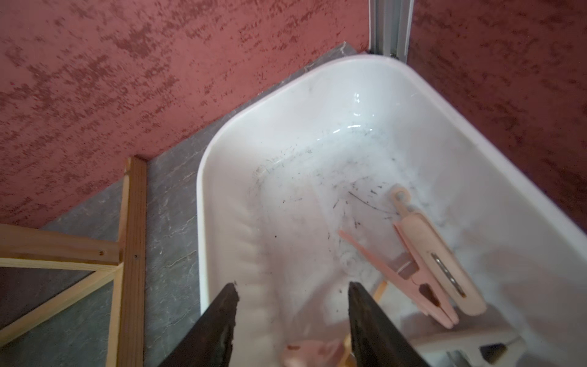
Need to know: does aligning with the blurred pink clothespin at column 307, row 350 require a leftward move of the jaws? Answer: No.
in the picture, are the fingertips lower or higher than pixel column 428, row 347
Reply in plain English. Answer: In the picture, the fingertips appear higher than pixel column 428, row 347.
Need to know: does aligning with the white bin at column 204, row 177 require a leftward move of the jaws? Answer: Yes.
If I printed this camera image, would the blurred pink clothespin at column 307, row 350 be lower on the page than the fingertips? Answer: Yes.
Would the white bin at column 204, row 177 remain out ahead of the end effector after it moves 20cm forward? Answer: No.
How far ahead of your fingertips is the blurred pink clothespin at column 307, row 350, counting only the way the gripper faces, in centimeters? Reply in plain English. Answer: The blurred pink clothespin at column 307, row 350 lies ahead of the gripper tips, along the gripper axis, by 1.1cm.
